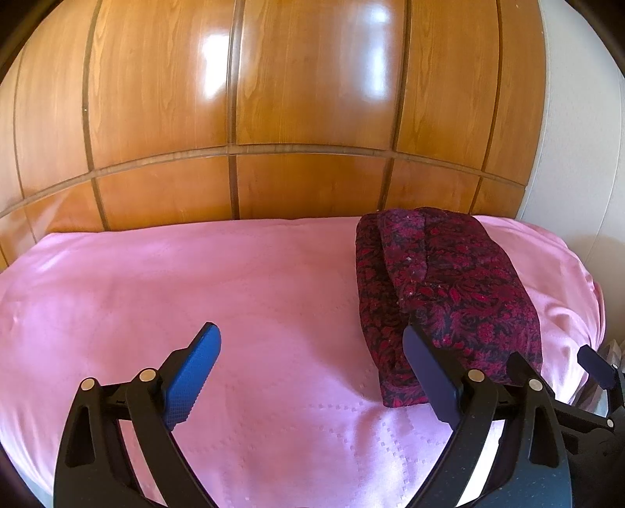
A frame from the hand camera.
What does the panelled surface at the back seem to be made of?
It seems to be made of glossy, varnished wood.

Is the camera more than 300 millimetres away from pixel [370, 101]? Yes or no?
yes

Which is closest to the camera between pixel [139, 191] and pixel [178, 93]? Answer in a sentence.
Of the two, pixel [139, 191] and pixel [178, 93], the one nearest the camera is pixel [178, 93].

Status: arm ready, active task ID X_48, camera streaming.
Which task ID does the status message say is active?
X_48

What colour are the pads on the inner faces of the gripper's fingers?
Blue

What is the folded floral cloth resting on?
It is resting on a smooth, shiny pink cover that looks like bedding.

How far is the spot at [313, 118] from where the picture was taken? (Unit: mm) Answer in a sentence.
From the lens, the spot at [313, 118] is about 485 millimetres away.

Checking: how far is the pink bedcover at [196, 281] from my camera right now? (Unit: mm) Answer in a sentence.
The pink bedcover at [196, 281] lies at roughly 334 millimetres from the camera.

